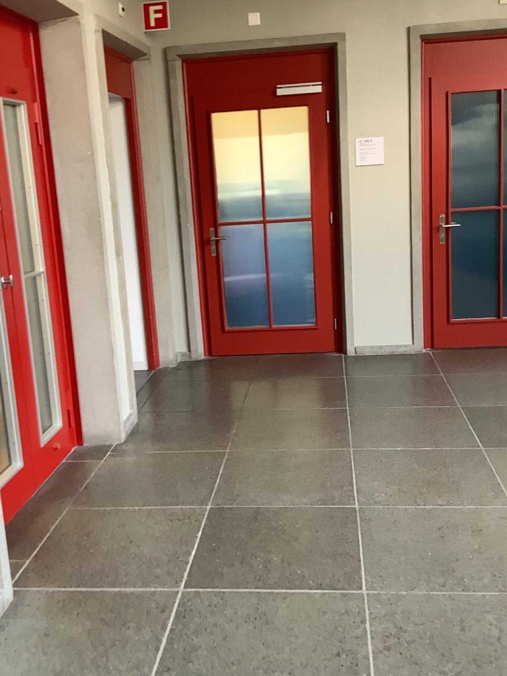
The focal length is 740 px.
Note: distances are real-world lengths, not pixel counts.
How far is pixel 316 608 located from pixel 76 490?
5.07ft

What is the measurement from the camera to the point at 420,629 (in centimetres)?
254

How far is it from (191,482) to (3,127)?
1964 mm

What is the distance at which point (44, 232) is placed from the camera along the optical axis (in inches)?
158

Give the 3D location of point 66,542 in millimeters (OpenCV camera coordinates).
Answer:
(-811, 881, 3233)

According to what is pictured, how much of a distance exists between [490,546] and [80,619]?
1.61m

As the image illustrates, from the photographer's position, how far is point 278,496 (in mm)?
3563

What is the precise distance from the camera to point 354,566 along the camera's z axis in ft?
9.64

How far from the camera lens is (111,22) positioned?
4.55 meters

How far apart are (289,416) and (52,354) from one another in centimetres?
150

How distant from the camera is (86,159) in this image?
13.3 feet

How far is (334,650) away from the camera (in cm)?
246

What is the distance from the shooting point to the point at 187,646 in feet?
8.24

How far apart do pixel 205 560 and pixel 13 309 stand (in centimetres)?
152

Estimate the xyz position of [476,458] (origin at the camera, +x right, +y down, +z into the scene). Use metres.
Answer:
(1.15, 0.62, 3.85)

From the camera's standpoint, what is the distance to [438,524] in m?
3.21

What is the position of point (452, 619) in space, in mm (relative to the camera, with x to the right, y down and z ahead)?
(679, 957, 2584)
